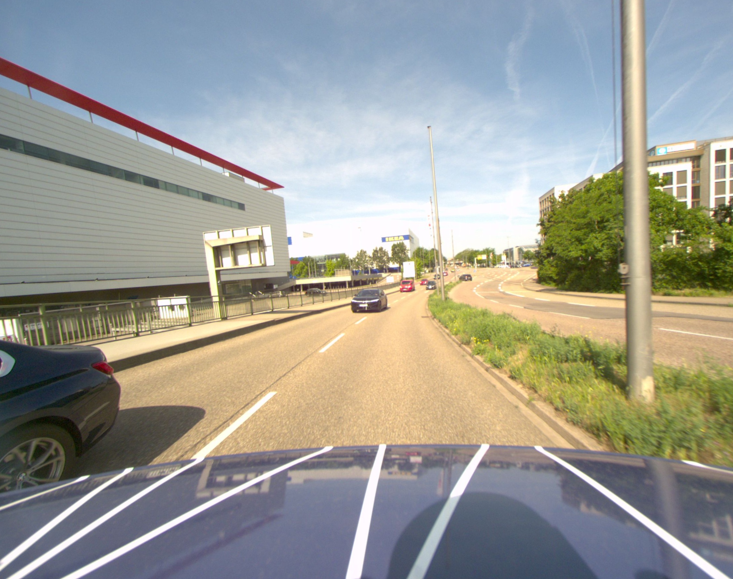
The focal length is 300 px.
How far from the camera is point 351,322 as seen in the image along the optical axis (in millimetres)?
15223

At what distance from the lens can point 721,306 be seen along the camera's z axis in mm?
12545

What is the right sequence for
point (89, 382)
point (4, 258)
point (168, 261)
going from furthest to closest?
1. point (168, 261)
2. point (4, 258)
3. point (89, 382)

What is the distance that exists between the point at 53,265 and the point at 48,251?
169cm

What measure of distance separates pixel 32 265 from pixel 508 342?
51.3 meters

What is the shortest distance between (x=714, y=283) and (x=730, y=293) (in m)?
1.33

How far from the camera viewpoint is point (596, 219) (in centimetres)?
2594

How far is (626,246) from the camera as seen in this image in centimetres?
286

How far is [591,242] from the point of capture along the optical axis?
87.4 feet

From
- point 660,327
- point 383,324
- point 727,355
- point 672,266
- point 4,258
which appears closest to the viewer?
point 727,355

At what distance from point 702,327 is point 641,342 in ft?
30.0

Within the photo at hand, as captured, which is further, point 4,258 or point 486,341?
point 4,258

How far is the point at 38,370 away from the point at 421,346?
7.59m

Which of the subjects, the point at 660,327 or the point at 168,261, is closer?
the point at 660,327

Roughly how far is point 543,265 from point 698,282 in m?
31.1

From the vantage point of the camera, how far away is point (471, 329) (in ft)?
24.8

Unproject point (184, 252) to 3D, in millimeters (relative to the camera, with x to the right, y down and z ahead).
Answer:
(-32165, -6459, 56160)

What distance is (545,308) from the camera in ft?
55.5

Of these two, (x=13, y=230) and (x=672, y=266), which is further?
(x=13, y=230)

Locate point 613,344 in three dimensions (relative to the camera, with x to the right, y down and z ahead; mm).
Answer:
(5645, 1262, 6578)

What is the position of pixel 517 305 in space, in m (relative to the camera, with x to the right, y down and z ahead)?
(10.31, 1.07, 20.00)

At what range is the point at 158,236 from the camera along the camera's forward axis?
170 ft

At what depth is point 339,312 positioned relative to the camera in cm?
2090
